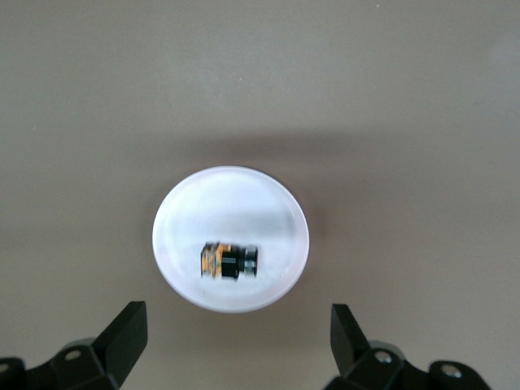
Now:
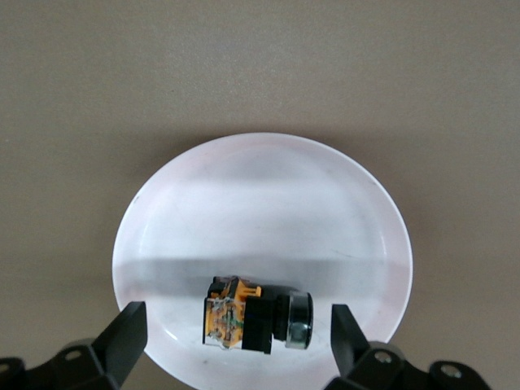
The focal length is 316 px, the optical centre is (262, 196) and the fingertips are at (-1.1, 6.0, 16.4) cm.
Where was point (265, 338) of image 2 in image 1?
[233, 272]
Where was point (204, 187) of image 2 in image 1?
[199, 195]
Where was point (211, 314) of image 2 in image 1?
[204, 261]
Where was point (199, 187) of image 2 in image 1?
[196, 195]
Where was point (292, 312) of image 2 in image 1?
[246, 257]
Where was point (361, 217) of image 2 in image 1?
[284, 209]
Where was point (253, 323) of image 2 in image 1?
[226, 264]
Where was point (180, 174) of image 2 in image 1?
[186, 188]
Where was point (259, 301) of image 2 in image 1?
[230, 253]
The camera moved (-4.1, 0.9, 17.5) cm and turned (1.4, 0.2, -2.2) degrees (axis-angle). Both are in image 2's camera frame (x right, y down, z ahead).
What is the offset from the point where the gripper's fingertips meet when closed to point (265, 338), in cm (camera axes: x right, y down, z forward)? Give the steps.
Match in image 1: (233, 272)
Lens distortion: small
Without the rotation = (233, 272) rotated by (-1.4, -0.2, 2.2) degrees = (229, 279)
Disparity in y = 279 - 338 = -59 px
Pixels from centre = 279 - 196 = 83 px
Depth = (focal length · move down - pixels from centre · move ahead) / disparity = (316 · 0.9 - 83 · 17.5) / (-59) = (284.4 - 1452.5) / (-59) = -1168.1 / (-59) = 19.8 cm
Right of the camera = (x - centre x) · depth / focal length = (265 - 262) · 19.8 / 316 = 0.2 cm
Down from the camera = (y - centre y) · depth / focal length = (338 - 196) · 19.8 / 316 = 8.9 cm
Offset = (right, down, depth) - fingertips = (0.2, 8.9, 19.8) - (-1.1, 6.0, 16.4) = (1.3, 2.9, 3.4) cm
Is that point where the fingertips would close? no
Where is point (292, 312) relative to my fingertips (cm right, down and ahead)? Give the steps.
Match in image 1: (246, 257)
Lens distortion: small
Without the rotation = (246, 257) rotated by (-1.4, -0.2, 2.2) degrees = (242, 264)
Disparity in x = 242 - 292 = -50 px
Pixels from centre = 242 - 262 = -20 px
Depth = (focal length · move right - pixels from centre · move ahead) / disparity = (316 · (-4.1) - (-20) · 17.5) / (-50) = (-1295.6 - (-350)) / (-50) = -945.6 / (-50) = 18.9 cm
Right of the camera = (x - centre x) · depth / focal length = (292 - 262) · 18.9 / 316 = 1.8 cm
Down from the camera = (y - centre y) · depth / focal length = (312 - 196) · 18.9 / 316 = 6.9 cm
Offset = (right, down, depth) - fingertips = (1.8, 6.9, 18.9) - (-1.1, 6.0, 16.4) = (2.9, 0.9, 2.5) cm
Is that point where the fingertips would close? no
